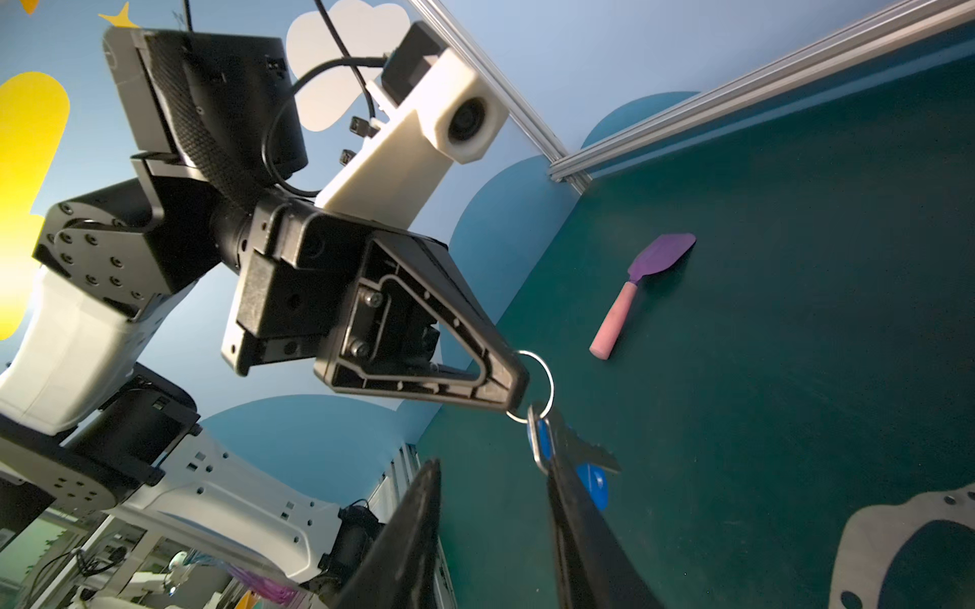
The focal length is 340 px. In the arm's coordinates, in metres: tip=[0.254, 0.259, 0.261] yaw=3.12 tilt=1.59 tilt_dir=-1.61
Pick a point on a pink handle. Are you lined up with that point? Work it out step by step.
Pink handle: pixel (604, 341)
Where the gripper would land if lowered vertically: below the picture
Error right in the picture ≈ -0.013 m
Error up in the picture ≈ 0.297 m
Picture right, in the arm's axes = (cos(yaw), sin(yaw)) = (cos(3.12), sin(3.12)) = (-1.000, 0.022)
Picture up, in the arm's axes = (-sin(yaw), cos(yaw)) = (-0.022, -1.000)
Move = error right · picture right + error up · picture up = -0.013 · (-1.000, 0.022) + 0.297 · (-0.022, -1.000) = (0.006, -0.297) m
Target = tip + move = (0.254, 0.259) + (0.006, -0.297) = (0.260, -0.038) m
Distance to move = √(0.006² + (-0.297)²) = 0.297 m
Lined up (within 0.02 m)? 0.297 ≥ 0.02, so no
